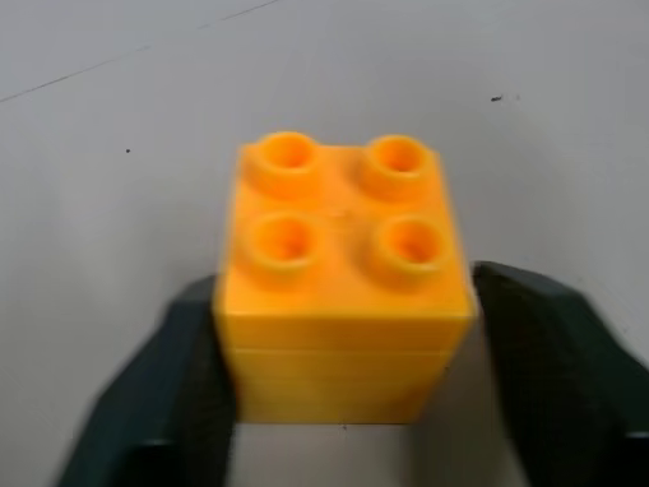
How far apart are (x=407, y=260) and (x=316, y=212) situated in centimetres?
1.5

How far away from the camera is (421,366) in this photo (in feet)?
0.25

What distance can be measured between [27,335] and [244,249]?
0.06m

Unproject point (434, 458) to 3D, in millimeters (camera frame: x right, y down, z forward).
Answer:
(19, 37, 85)

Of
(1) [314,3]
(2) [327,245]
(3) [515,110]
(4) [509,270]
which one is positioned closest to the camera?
(2) [327,245]

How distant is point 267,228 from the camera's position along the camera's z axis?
7.4 centimetres

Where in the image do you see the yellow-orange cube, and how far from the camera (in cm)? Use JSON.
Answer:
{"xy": [343, 274], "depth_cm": 7.0}

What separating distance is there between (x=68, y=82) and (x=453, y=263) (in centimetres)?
13.9

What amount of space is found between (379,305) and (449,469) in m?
0.04

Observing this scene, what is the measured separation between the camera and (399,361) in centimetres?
7.5

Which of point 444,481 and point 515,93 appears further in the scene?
point 515,93

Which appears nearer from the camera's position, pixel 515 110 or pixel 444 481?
pixel 444 481

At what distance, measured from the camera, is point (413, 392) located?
3.13 inches

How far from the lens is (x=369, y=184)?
0.08m

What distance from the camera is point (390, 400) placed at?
8.1 cm

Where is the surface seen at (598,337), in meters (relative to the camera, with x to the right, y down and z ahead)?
(0.038, 0.013, 0.069)

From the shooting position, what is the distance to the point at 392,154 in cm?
8.6

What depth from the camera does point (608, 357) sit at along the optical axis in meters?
0.07
